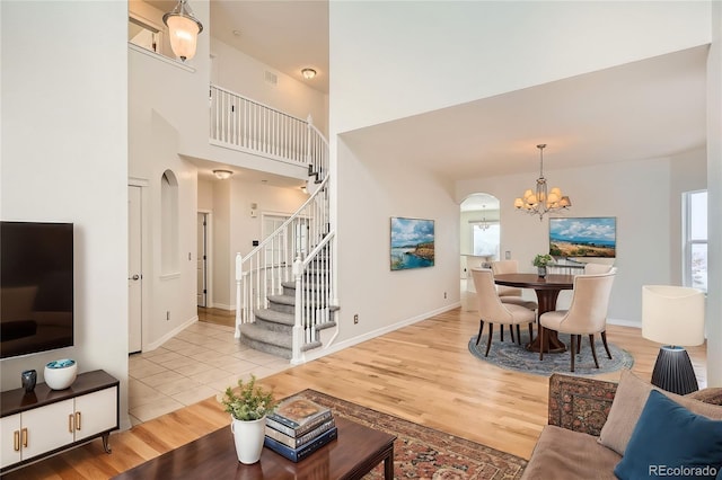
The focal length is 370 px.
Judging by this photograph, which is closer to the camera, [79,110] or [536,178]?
[79,110]

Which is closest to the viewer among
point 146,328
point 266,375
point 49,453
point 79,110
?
point 49,453

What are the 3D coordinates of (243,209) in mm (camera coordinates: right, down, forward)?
(-2331, -613, 7363)

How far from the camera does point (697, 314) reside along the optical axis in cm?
205

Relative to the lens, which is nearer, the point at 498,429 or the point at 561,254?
the point at 498,429

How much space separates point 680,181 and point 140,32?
8547 mm

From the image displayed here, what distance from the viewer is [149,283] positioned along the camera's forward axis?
4816 mm

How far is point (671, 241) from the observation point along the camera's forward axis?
5594 millimetres

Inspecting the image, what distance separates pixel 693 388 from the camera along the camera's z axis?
2111 millimetres

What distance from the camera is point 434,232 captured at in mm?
6770

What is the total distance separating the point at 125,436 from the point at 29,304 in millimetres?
1124

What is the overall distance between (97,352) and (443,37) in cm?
404

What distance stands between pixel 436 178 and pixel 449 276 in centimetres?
193

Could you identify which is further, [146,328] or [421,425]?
[146,328]

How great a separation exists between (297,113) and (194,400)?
22.9 feet

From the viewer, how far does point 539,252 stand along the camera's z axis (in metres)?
6.76

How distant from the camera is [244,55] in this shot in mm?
7426

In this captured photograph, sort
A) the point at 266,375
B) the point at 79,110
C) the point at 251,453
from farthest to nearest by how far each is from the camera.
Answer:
the point at 266,375
the point at 79,110
the point at 251,453

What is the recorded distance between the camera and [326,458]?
5.50 feet

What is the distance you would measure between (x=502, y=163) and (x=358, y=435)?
17.5ft

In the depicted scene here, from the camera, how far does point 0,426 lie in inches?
79.0

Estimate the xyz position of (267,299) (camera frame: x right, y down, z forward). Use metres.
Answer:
(-1.32, 0.84, 5.28)

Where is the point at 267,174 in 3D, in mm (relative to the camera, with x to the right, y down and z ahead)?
(-1651, -1170, 6605)
